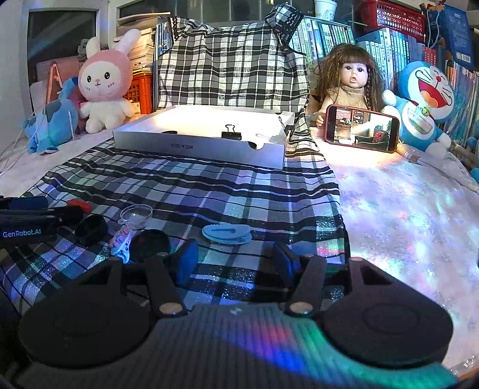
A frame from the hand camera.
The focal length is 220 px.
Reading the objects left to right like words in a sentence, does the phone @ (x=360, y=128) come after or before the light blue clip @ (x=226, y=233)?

After.

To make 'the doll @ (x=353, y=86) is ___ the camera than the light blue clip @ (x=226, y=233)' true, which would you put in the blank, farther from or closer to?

Farther from.

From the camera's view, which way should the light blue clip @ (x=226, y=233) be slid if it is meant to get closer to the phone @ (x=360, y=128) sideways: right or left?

Right.

